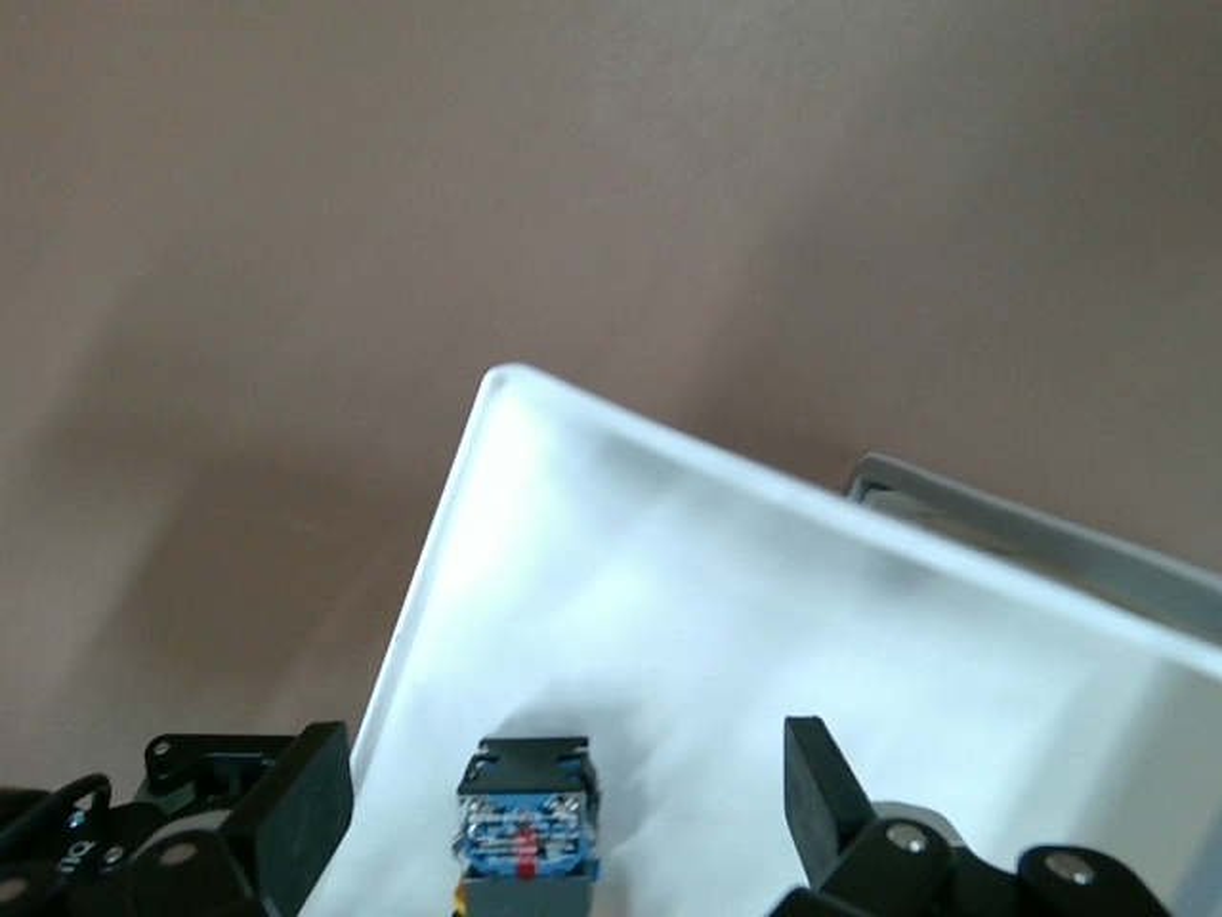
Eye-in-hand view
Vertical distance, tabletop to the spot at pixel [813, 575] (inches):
8.3
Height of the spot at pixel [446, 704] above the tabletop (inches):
8.1
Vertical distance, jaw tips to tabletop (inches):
9.7
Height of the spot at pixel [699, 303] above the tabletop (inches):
0.0
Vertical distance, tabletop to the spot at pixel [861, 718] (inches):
8.3
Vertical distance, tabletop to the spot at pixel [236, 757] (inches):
5.0
